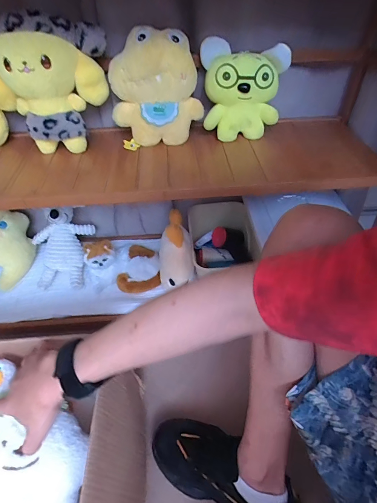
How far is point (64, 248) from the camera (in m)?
0.736
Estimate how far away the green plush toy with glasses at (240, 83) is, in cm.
63.2
